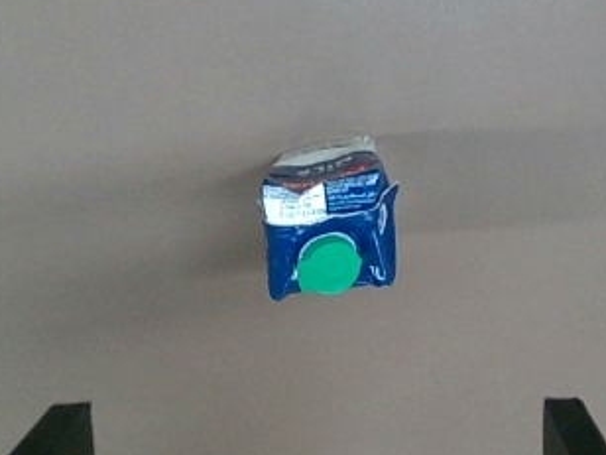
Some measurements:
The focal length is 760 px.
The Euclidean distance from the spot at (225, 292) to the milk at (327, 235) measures 10in.
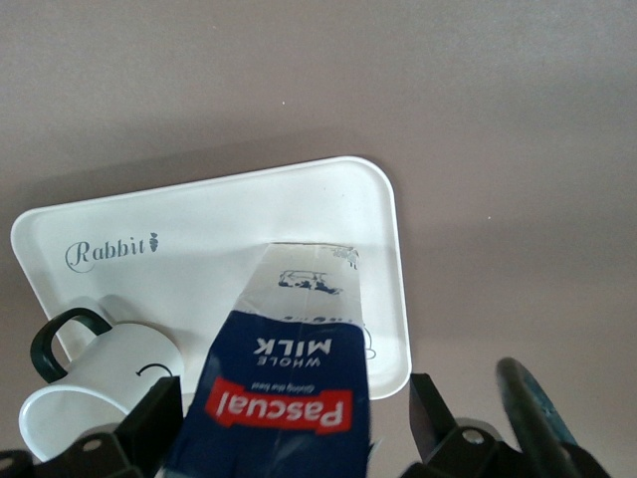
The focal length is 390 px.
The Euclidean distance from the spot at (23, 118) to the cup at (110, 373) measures 8in.
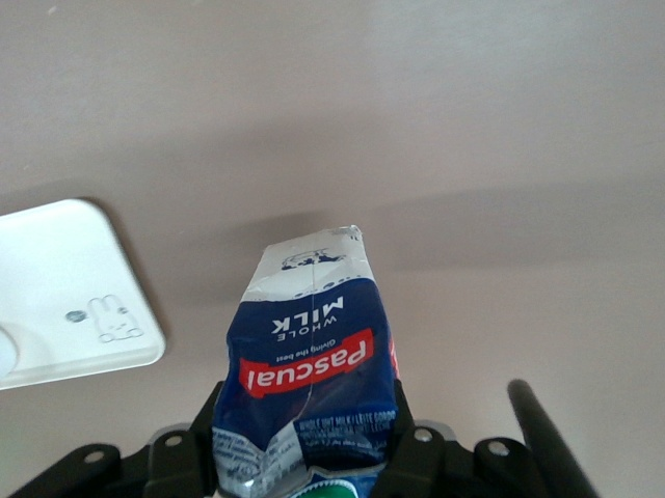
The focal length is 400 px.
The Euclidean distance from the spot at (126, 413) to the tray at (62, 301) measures 7in.
